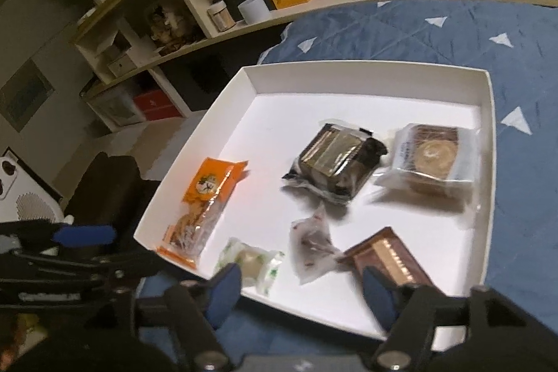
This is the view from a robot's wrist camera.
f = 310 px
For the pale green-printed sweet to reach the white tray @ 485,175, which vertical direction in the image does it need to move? Up.
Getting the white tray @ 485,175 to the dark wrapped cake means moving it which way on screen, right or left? Left.
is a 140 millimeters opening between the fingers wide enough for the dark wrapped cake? Yes.
